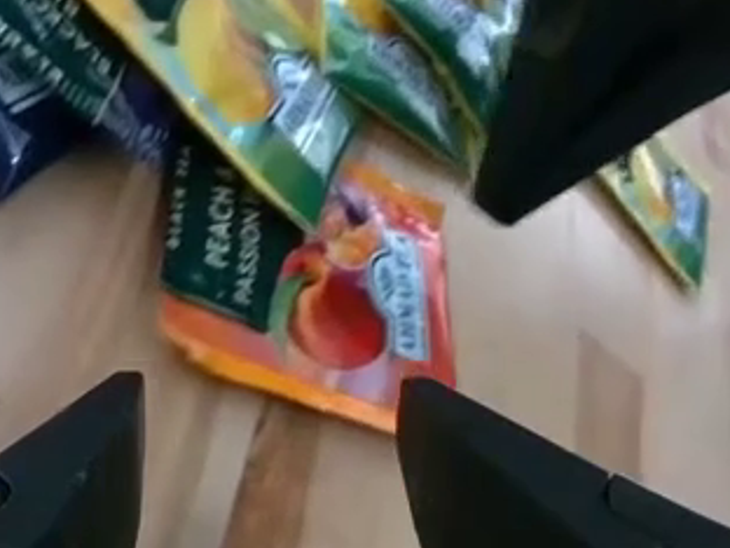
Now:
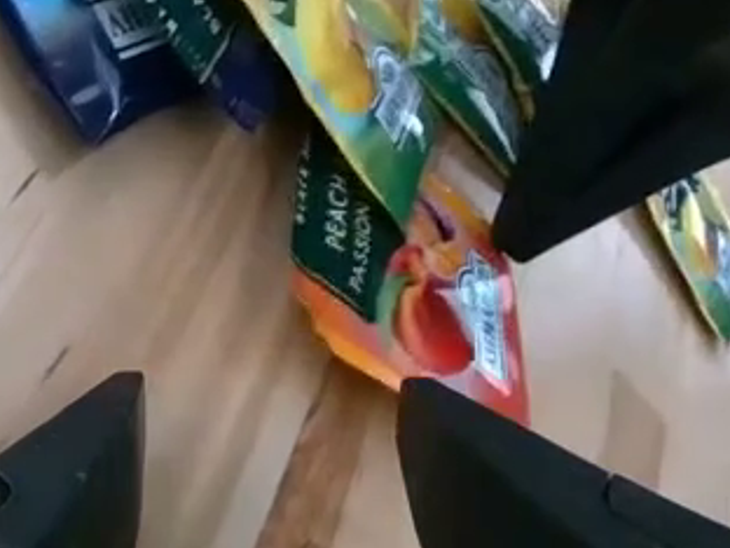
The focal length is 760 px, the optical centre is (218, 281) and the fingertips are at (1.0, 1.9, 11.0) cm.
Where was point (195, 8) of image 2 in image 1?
[81, 52]
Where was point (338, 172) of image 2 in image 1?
[221, 184]
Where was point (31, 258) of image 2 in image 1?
out of view
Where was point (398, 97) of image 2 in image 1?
[303, 101]
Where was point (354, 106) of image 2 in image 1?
[248, 115]
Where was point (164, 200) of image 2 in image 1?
[79, 243]
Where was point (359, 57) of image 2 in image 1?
[254, 67]
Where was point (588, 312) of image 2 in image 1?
[543, 273]
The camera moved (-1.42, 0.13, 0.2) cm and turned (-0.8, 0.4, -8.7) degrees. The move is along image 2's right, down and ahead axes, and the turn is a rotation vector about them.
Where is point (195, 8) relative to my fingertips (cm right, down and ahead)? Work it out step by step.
In image 1: (81, 52)
Lens distortion: small
Without the rotation = (81, 52) rotated by (0.8, -0.4, 8.7) degrees = (112, 22)
Disparity in x = 112 - 195 = -83 px
Pixels from centre = 112 - 218 = -106 px
Depth = (focal length * move right - pixels from centre * move ahead) / disparity = (760 * (-1.42) - (-106) * 0.2) / (-83) = (-1079.2 - (-21.2)) / (-83) = -1058 / (-83) = 12.7 cm
Right of the camera = (x - centre x) * depth / focal length = (195 - 218) * 12.7 / 760 = -0.4 cm
Down from the camera = (y - centre y) * depth / focal length = (8 - 281) * 12.7 / 760 = -4.6 cm
From the fingertips = (right, down, depth) - fingertips = (-0.4, -4.6, 12.7) - (1.0, 1.9, 11.0) = (-1.4, -6.5, 1.7) cm
Between the fingers? no
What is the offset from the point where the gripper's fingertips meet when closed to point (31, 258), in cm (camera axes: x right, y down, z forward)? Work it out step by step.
In image 1: out of view, so can't triangulate
Depth: about 11.0 cm
Right of the camera = (x - centre x) * depth / focal length = (31 - 218) * 11.0 / 760 = -2.7 cm
Down from the camera = (y - centre y) * depth / focal length = (258 - 281) * 11.0 / 760 = -0.3 cm
From the fingertips = (right, down, depth) - fingertips = (-2.7, -0.3, 11.0) - (1.0, 1.9, 11.0) = (-3.7, -2.2, 0.0) cm
Between the fingers? no
